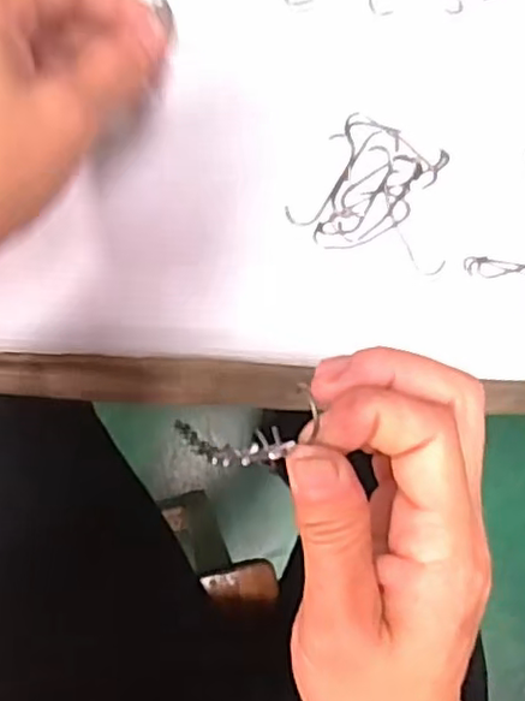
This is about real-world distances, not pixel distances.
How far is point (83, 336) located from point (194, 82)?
126mm

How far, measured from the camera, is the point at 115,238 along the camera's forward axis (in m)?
0.341

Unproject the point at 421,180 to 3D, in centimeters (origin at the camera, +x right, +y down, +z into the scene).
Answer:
(7.4, -7.9, 36.7)

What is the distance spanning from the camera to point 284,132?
14.18 inches

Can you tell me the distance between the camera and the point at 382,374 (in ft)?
0.728

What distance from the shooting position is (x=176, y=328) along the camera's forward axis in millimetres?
339

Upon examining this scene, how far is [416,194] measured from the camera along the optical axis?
366 millimetres

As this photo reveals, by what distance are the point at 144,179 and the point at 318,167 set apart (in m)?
0.081

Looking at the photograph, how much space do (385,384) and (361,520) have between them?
0.130ft

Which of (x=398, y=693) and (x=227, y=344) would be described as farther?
(x=227, y=344)

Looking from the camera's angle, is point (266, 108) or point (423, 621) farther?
point (266, 108)

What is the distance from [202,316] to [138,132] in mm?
87

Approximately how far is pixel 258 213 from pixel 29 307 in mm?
111

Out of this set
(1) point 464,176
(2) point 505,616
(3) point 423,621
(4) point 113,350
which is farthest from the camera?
(2) point 505,616

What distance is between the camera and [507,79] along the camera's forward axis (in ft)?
1.254

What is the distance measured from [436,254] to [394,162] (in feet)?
0.154

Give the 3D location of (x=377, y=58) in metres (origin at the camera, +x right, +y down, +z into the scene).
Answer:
(0.054, -0.137, 0.373)

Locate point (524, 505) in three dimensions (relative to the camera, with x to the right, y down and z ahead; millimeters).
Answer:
(393, 233, 1146)

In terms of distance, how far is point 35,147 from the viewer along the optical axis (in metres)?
0.228

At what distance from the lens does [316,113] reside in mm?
364

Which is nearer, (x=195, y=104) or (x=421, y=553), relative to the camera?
(x=421, y=553)

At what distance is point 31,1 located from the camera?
0.788ft

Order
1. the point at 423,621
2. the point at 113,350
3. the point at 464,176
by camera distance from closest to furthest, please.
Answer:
the point at 423,621 < the point at 113,350 < the point at 464,176
